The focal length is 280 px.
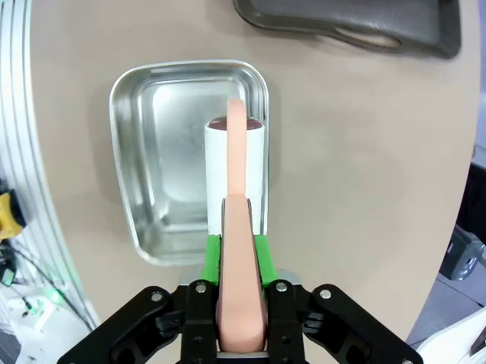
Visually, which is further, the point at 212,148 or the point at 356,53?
the point at 356,53

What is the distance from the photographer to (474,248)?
1033 mm

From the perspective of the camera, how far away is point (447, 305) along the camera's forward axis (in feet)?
4.884

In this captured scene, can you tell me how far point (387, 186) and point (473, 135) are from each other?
183 mm

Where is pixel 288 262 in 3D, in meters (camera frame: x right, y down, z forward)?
(0.058, 0.104, 0.344)

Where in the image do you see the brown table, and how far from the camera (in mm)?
(365, 151), 303 mm

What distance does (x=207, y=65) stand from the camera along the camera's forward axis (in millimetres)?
208

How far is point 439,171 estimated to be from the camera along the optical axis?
0.328m

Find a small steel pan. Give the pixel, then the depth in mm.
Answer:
(155, 151), 273 mm

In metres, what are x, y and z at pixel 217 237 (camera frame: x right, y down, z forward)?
(-0.014, 0.030, 0.146)

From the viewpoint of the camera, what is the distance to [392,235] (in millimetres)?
354

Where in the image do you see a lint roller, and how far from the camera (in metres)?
(236,159), 0.161 metres

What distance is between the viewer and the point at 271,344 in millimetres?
79

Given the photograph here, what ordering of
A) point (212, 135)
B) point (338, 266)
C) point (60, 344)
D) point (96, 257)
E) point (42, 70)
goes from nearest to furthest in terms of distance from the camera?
point (212, 135), point (42, 70), point (96, 257), point (338, 266), point (60, 344)

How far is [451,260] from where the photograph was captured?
1.108m

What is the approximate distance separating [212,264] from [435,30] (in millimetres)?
360

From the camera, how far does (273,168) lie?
0.297m

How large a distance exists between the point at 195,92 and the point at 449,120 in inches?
13.08

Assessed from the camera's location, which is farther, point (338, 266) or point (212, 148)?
point (338, 266)

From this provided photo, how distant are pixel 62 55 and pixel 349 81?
0.306 m
